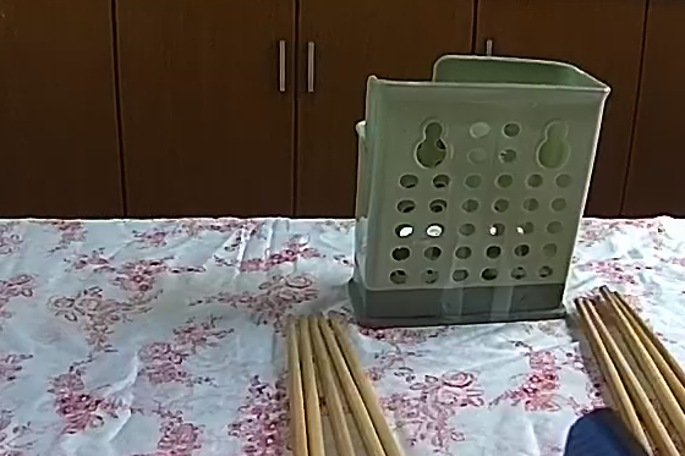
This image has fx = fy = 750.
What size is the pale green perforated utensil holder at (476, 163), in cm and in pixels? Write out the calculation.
Actual span ≈ 15.5 cm
Opposite edges: (473, 322), (485, 57)
Apparent span = √((485 - 473)² + (322 - 57)²) = 265 px
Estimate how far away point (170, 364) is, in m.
0.39
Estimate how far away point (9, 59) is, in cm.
152.8
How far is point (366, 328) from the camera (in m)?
0.42
